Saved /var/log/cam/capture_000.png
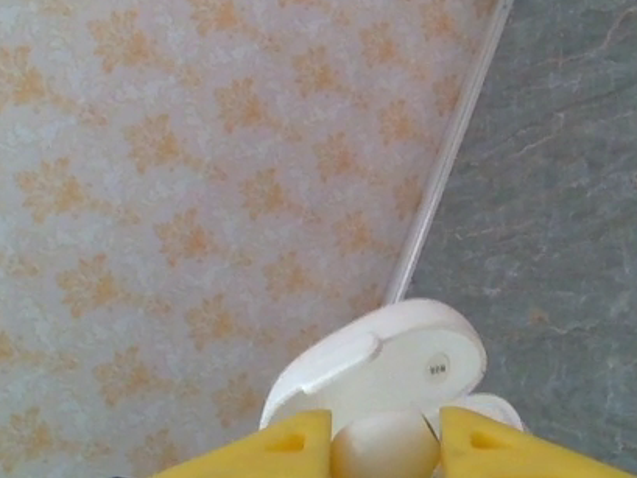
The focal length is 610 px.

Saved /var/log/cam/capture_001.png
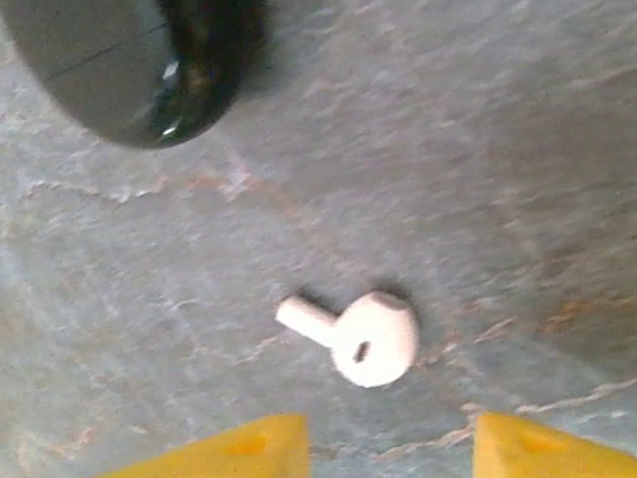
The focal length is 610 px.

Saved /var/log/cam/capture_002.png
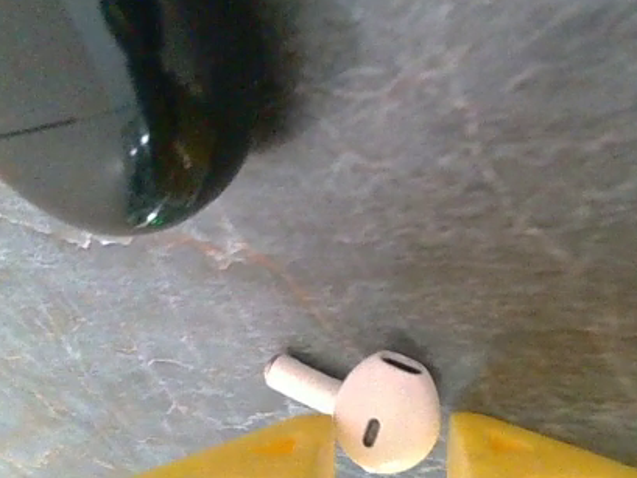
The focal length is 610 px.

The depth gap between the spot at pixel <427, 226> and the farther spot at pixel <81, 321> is 0.08 m.
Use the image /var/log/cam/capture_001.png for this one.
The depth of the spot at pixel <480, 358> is 0.11 m.
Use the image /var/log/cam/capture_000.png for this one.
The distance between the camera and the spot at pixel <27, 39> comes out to 0.52 m.
